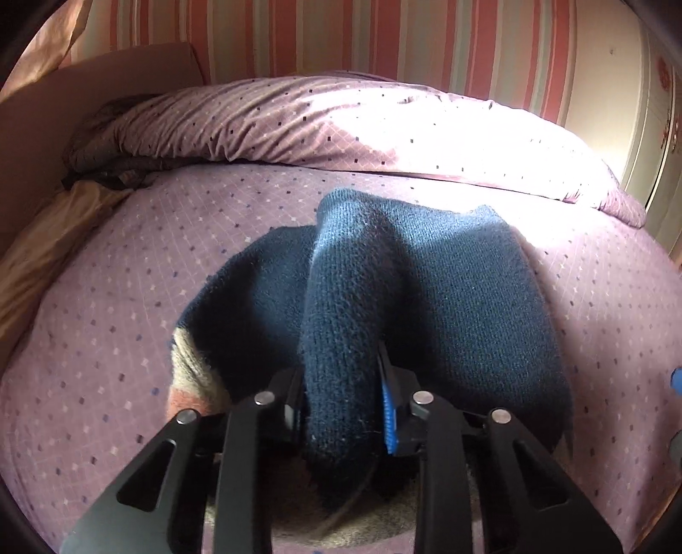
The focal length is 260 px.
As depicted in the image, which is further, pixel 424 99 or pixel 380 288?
pixel 424 99

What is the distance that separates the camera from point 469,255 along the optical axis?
0.183 meters

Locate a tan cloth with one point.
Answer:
(39, 247)

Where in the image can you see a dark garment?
(115,171)

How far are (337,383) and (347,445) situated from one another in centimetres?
2.3

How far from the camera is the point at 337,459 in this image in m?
0.071

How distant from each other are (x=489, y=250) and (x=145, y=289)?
374 mm

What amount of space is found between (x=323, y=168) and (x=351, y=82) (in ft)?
0.765

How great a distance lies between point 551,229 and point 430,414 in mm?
506

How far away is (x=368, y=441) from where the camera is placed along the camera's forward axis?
0.253ft

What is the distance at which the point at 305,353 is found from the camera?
0.101m

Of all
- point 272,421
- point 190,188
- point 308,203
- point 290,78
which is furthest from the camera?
point 290,78

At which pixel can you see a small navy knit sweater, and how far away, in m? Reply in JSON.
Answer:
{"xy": [435, 298], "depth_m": 0.157}

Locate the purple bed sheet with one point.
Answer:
(107,341)

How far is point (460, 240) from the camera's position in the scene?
0.641 feet

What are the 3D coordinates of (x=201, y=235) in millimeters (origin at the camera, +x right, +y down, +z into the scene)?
(-200, -63, 334)

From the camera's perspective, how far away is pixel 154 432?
148mm

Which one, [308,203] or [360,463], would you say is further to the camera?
[308,203]

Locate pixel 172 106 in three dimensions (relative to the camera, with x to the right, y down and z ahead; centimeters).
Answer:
(-41.7, -42.7, 43.8)

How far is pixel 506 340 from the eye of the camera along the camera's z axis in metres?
0.131

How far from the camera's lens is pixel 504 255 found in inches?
7.16
